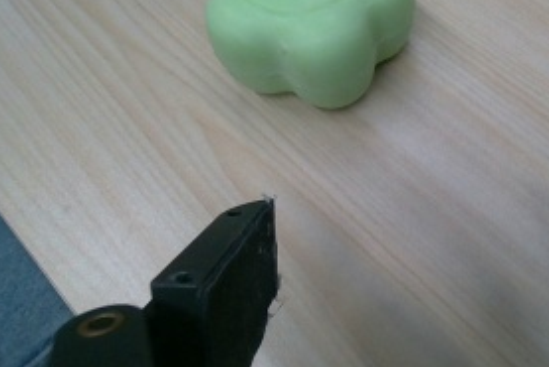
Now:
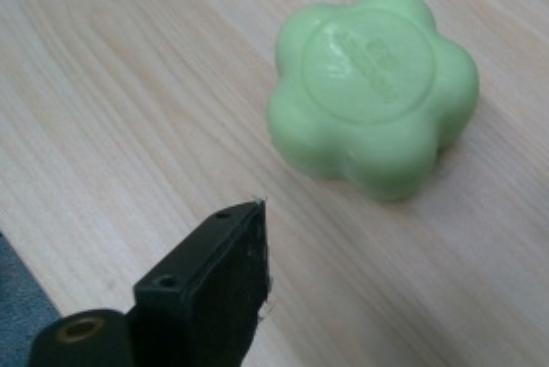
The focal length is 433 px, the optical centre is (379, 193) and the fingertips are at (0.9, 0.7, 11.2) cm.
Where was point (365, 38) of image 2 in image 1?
out of view
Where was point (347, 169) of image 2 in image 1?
[285, 68]
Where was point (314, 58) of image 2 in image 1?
out of view
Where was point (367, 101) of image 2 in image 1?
out of view
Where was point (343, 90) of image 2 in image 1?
out of view
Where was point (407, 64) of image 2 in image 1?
out of view
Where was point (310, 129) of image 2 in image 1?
[244, 26]
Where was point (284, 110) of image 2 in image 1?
[219, 11]
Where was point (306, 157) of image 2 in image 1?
[245, 58]
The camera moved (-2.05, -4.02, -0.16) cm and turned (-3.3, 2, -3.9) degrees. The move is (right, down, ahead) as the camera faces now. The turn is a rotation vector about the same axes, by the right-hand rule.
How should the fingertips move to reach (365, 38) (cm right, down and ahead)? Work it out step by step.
In image 1: out of view, so can't triangulate
Estimated depth: about 12.7 cm
Right of the camera = (x - centre x) * depth / focal length = (365 - 379) * 12.7 / 433 = -0.4 cm
Down from the camera = (y - centre y) * depth / focal length = (38 - 193) * 12.7 / 433 = -4.5 cm
From the fingertips = (right, down, depth) - fingertips = (-0.4, -4.5, 12.7) - (0.9, 0.7, 11.2) = (-1.3, -5.2, 1.5) cm
Between the fingers? no
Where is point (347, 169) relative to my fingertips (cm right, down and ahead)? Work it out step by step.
In image 1: (285, 68)
Lens distortion: small
With the camera's turn undone = (285, 68) rotated by (3.3, -2, 3.9) degrees = (277, 33)
Shift in y = 33 - 169 = -136 px
Pixels from centre = 33 - 193 = -160 px
Depth = (focal length * move down - pixels from centre * move ahead) / shift = (433 * (-4.02) - (-160) * (-0.16)) / (-136) = (-1740.66 - 25.6) / (-136) = -1766.26 / (-136) = 13.0 cm
Right of the camera = (x - centre x) * depth / focal length = (347 - 379) * 13.0 / 433 = -1.0 cm
Down from the camera = (y - centre y) * depth / focal length = (169 - 193) * 13.0 / 433 = -0.7 cm
From the fingertips = (right, down, depth) - fingertips = (-1.0, -0.7, 13.0) - (0.9, 0.7, 11.2) = (-1.9, -1.4, 1.8) cm
Between the fingers? no
